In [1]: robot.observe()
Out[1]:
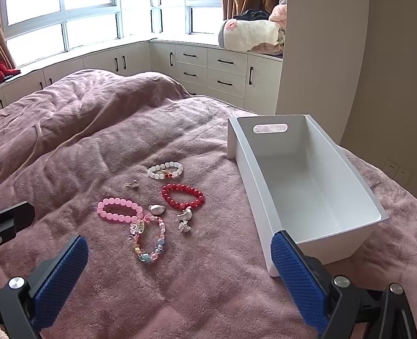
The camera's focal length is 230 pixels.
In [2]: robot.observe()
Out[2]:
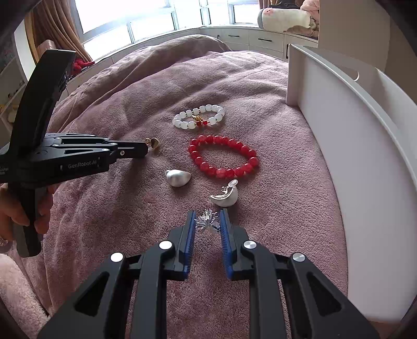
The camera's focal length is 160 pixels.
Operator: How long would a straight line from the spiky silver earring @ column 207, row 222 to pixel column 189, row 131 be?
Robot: 12.5 cm.
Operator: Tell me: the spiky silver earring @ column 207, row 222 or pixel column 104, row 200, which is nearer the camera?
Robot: The spiky silver earring @ column 207, row 222.
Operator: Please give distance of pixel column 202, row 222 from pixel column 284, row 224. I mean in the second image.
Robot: 6.8 cm.
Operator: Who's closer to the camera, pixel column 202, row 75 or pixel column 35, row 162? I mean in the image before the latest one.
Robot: Pixel column 35, row 162.
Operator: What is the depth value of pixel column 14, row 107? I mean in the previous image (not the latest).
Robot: 78.0 cm.
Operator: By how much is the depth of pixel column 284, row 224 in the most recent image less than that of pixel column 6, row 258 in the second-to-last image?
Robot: 13.1 cm.
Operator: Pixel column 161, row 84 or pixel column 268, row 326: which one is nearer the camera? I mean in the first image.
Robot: Pixel column 268, row 326.
